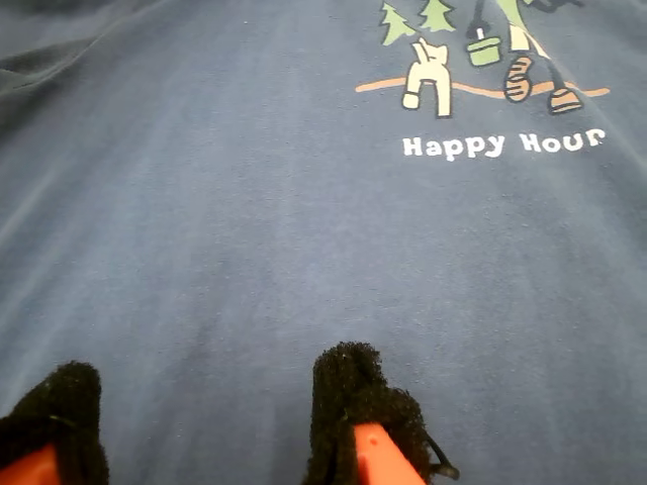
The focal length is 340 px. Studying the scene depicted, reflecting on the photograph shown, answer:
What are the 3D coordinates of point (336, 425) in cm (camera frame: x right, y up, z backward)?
(1.0, -4.3, -8.0)

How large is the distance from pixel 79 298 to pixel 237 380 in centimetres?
7.0

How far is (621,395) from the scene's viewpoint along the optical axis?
98 mm

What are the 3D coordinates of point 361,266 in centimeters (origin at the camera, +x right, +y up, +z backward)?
(2.4, -0.9, -12.5)

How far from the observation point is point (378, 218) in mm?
131

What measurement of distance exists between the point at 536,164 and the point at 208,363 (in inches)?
5.59

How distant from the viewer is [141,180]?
151mm

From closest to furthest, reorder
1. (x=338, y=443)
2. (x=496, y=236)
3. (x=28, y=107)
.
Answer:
(x=338, y=443) < (x=496, y=236) < (x=28, y=107)

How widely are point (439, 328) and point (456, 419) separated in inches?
1.05

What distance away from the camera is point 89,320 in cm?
12.7

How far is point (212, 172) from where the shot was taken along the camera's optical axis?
149mm

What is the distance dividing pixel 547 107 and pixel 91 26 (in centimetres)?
23.7

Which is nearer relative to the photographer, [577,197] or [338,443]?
[338,443]

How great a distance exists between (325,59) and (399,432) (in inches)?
6.36

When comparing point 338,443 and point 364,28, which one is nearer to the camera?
point 338,443

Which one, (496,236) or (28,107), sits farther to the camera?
(28,107)

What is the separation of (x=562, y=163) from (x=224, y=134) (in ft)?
0.453

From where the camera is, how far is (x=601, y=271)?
4.45 inches

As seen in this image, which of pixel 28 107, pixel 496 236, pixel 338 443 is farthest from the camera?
pixel 28 107

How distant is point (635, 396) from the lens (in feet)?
0.320

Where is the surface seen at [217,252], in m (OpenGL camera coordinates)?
(-0.030, -0.004, -0.133)

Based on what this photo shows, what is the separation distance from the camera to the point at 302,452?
0.338 ft

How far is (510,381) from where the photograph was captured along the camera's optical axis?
0.104 meters
